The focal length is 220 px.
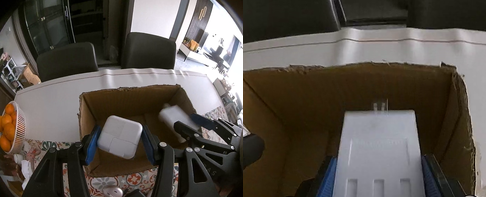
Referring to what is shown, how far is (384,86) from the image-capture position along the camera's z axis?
0.629ft

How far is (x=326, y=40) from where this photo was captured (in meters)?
0.437

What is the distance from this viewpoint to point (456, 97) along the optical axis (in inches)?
6.11

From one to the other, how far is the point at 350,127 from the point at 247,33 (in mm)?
571

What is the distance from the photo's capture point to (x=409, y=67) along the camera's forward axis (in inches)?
6.77

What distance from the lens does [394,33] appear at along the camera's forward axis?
1.344ft

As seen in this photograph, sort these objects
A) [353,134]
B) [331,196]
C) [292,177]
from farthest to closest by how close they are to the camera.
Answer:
1. [292,177]
2. [353,134]
3. [331,196]

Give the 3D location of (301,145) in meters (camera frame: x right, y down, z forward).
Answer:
(-0.095, 0.070, 0.309)

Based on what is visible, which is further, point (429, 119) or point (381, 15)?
point (381, 15)

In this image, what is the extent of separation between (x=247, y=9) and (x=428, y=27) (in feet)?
1.676

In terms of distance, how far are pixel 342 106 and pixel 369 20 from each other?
4.698 feet

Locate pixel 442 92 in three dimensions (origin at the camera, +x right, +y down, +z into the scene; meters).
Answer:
(0.068, -0.005, 0.181)

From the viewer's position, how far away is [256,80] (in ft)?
0.715

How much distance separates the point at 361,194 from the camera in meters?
0.101

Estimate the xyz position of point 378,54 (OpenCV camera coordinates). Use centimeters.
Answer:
(2.5, -8.1, 38.9)

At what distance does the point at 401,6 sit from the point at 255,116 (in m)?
1.567

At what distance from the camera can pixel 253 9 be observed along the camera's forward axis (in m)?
0.498

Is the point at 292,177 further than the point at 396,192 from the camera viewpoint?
Yes

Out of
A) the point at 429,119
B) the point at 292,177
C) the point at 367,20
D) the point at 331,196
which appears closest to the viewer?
the point at 331,196

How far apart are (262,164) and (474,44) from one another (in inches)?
15.95

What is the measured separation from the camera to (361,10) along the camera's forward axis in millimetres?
1641

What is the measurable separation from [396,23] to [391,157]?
1493 mm

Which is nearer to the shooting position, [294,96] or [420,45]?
[294,96]
